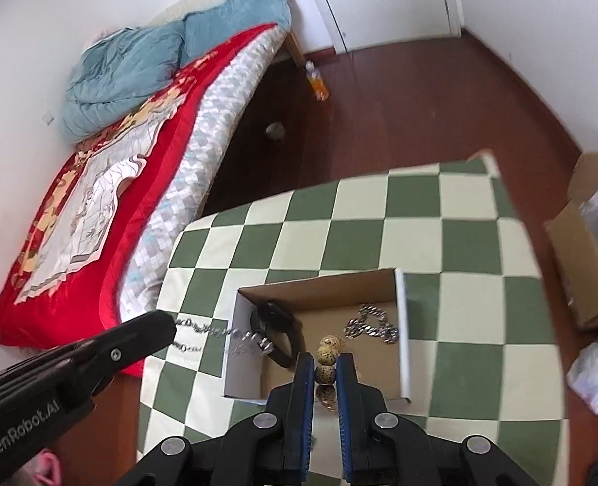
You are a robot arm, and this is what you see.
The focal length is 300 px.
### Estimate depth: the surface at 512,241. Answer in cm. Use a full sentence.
The surface at 512,241 appears at a camera distance of 29.9 centimetres.

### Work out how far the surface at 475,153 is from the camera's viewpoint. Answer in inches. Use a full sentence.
Measured from the camera, the surface at 475,153 is 37.4 inches away.

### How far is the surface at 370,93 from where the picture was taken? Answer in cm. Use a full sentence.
Measured from the camera, the surface at 370,93 is 141.9 centimetres away.

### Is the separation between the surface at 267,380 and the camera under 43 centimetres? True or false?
true

